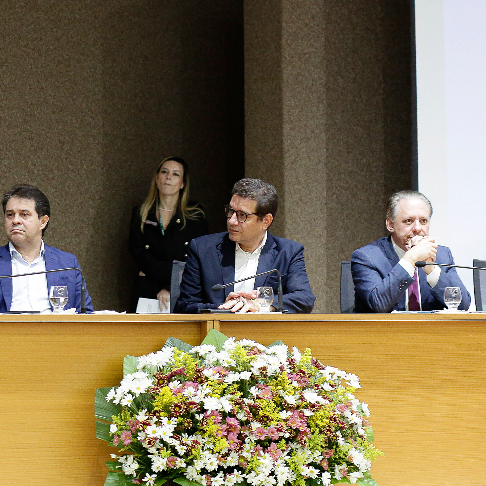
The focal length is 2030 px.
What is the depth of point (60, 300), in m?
6.121
